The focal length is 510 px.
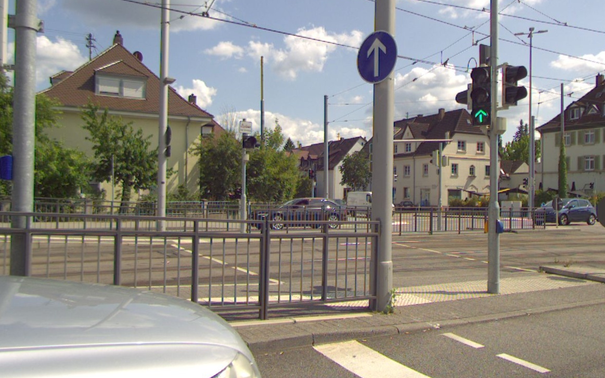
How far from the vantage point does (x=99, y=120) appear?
87.9 feet

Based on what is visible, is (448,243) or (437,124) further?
(437,124)

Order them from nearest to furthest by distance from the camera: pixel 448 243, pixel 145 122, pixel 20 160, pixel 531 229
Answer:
pixel 20 160 → pixel 448 243 → pixel 531 229 → pixel 145 122

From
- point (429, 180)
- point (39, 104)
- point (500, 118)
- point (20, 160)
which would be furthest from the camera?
point (429, 180)

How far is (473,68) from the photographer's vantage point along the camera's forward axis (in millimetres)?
7149

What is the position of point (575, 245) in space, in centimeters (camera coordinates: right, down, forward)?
(749, 149, 1386)

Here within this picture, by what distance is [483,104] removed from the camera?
7.09 metres

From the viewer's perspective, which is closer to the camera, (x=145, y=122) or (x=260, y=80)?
(x=145, y=122)

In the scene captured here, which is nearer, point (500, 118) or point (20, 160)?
point (20, 160)

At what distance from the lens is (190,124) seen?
32911 millimetres

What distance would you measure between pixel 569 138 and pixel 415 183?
19.4 meters

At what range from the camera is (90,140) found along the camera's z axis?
3038 cm

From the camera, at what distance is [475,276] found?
26.9 feet

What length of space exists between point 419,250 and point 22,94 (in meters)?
9.90

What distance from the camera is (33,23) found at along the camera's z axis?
14.2ft

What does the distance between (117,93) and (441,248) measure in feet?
80.7

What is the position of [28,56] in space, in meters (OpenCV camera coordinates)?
(-2.29, -1.06, 4.34)

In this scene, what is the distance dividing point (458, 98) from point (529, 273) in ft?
10.8

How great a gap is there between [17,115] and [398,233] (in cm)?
1409

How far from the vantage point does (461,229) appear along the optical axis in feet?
62.8

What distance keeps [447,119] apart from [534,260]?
60.2 metres

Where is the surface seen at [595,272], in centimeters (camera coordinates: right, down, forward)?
(493, 136, 849)

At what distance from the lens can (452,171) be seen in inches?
2599
